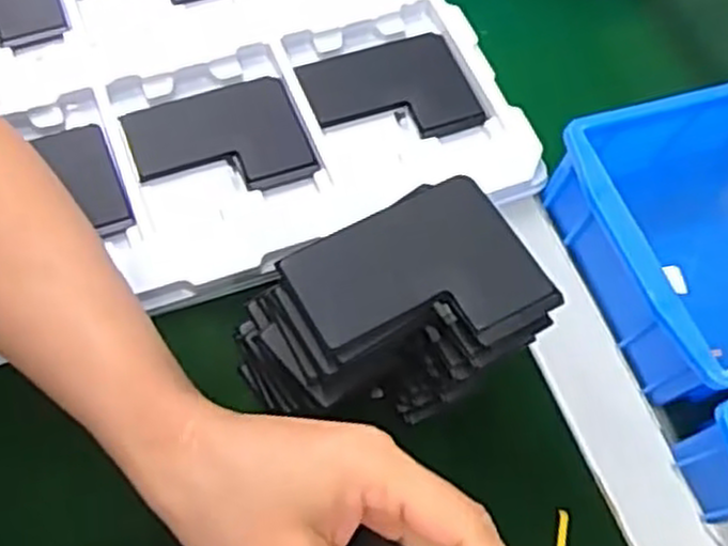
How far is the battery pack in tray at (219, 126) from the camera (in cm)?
42.1
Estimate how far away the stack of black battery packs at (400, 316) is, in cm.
33.9
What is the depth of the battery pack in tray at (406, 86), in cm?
44.0
